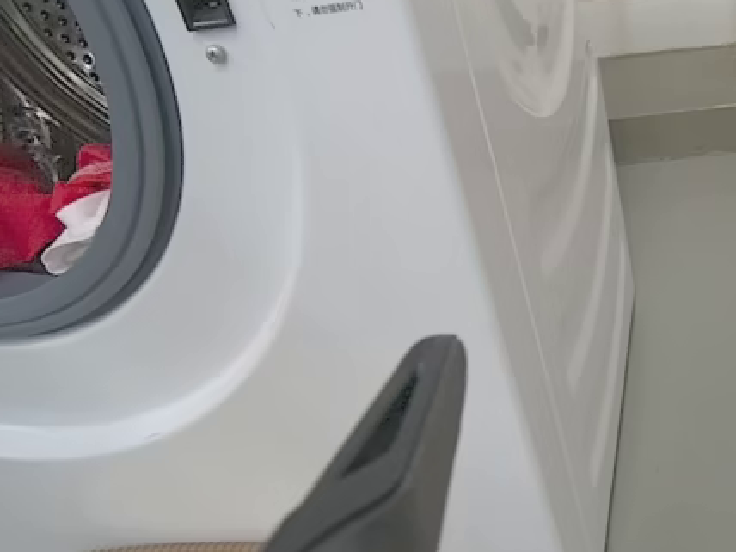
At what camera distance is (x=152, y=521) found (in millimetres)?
612

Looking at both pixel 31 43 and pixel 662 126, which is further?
pixel 662 126

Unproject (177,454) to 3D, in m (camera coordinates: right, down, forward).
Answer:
(-0.112, 0.110, 0.562)

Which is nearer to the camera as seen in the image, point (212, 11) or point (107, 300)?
point (212, 11)

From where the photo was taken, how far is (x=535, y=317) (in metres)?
0.49

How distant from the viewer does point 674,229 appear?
1021 millimetres

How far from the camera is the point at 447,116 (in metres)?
0.39

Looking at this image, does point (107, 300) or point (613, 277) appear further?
point (613, 277)

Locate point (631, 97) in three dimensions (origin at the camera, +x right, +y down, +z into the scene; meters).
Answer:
(0.385, -0.270, 1.221)

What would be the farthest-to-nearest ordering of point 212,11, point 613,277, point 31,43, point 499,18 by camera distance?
1. point 31,43
2. point 613,277
3. point 499,18
4. point 212,11

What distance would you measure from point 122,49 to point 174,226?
9.8cm

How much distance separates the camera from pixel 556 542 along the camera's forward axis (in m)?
0.52

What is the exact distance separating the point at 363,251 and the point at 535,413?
142mm

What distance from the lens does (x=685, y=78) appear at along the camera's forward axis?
1.23 meters

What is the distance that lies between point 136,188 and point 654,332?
0.57 metres

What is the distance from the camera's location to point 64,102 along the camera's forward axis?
922 mm

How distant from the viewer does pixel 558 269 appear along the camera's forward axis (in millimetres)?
558

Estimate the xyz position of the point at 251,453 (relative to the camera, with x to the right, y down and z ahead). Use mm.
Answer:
(-67, 107, 543)

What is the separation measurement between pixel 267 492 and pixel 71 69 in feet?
1.73

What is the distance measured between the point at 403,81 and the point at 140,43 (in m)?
0.13

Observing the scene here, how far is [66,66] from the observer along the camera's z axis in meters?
0.91

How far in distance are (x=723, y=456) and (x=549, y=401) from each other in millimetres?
277

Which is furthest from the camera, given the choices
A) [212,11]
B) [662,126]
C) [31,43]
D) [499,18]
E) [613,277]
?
[662,126]
